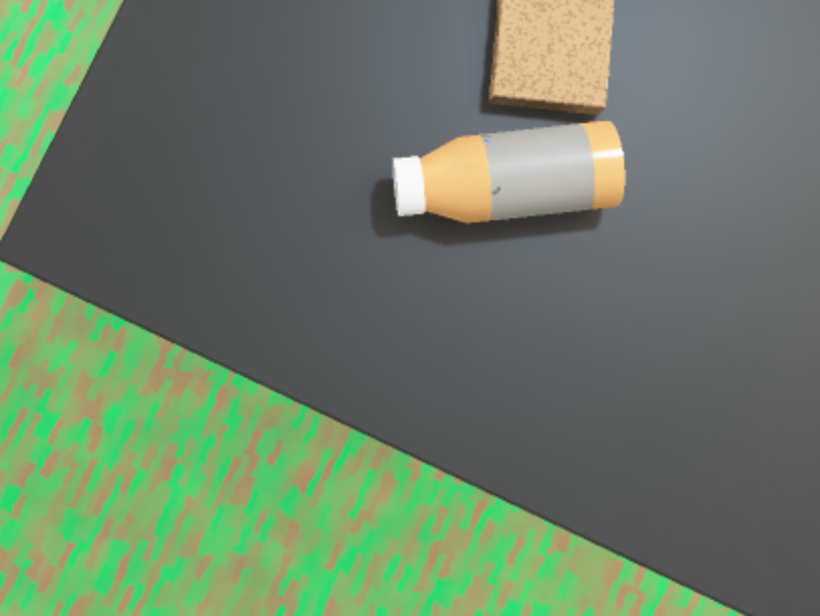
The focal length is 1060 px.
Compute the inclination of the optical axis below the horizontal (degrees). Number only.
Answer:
86
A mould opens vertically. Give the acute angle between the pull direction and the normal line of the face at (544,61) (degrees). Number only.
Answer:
0
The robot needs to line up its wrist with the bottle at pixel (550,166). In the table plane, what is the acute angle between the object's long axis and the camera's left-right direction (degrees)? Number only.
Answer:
7
